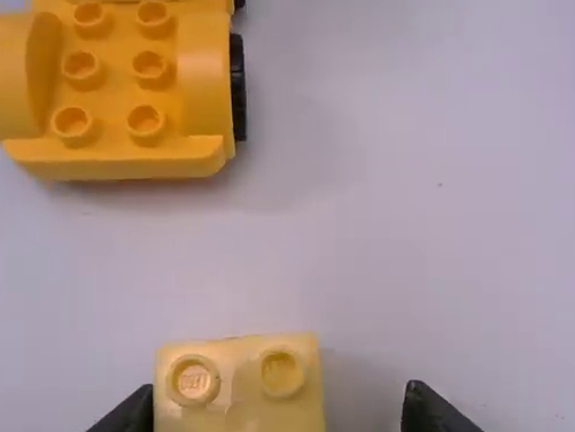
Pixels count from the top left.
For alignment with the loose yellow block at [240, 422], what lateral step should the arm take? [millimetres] left by 8 mm
